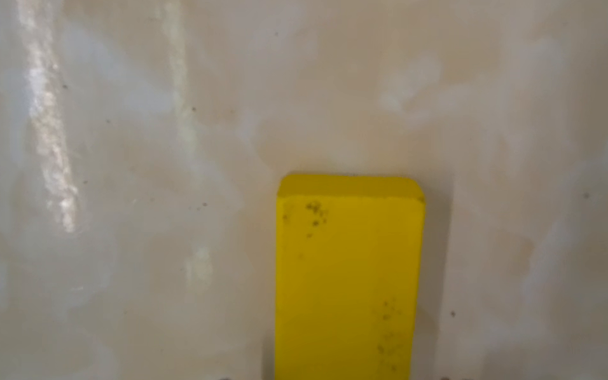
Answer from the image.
what's the real distance the point at column 372, row 205 to the point at column 175, row 38
=> 53 mm
How far is the point at column 432, row 356 from me, looking through this camera?
=> 113 mm
How far apart are the point at column 116, row 369 and the loose yellow block at column 346, row 300 in real space, point to point?
=> 65 mm
i need the depth for the point at column 153, row 234
=> 106 mm
Which of the point at column 372, row 205 or the point at column 432, row 286 is the shorter distance from the camera?
=> the point at column 372, row 205
Relative to the camera, is the point at column 116, row 369 nearer than the point at column 175, row 38? (Y/N)
=> N
Give me the direct distance from the point at column 432, row 286 to the point at column 153, row 234.
=> 69 mm
